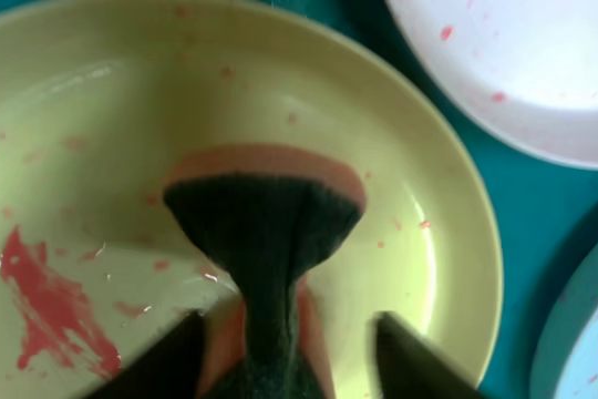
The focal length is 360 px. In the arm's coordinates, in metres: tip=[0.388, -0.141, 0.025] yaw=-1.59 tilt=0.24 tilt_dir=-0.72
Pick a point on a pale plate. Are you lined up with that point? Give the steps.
Pale plate: at (588, 364)
Going straight down, the gripper lands at: (287, 327)
Offset right in the picture ~ 0.130 m
Offset up in the picture ~ -0.046 m
Picture right, in the arm's axes = (cos(yaw), sin(yaw)) = (cos(-1.59), sin(-1.59)) = (-0.019, -1.000)
Picture up, in the arm's axes = (-sin(yaw), cos(yaw)) = (1.000, -0.019)
Move = offset right * picture right + offset up * picture up = 0.130 * (-0.019, -1.000) + (-0.046) * (1.000, -0.019) = (-0.048, -0.129) m
Target = tip + move = (0.388, -0.141) + (-0.048, -0.129) = (0.340, -0.270) m
Distance to move = sqrt((-0.048)**2 + (-0.129)**2) = 0.138 m
Lined up (within 0.02 m)? 0.138 >= 0.02, so no
